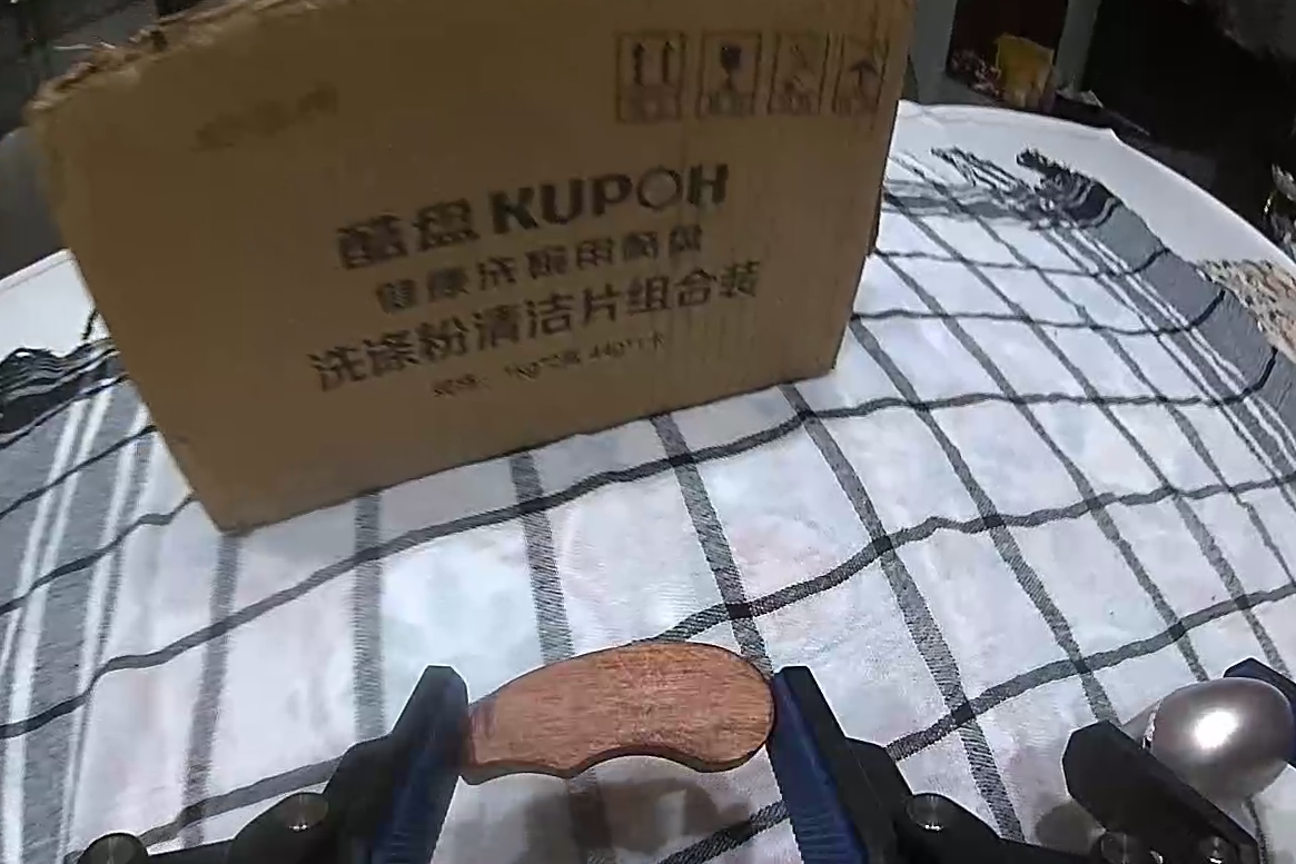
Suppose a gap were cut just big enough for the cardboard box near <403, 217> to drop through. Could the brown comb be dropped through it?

Yes.

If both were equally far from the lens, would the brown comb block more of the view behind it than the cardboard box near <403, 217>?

No.

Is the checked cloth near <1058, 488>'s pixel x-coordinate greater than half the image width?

Yes.

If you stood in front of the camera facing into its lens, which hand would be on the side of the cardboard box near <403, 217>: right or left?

Right.

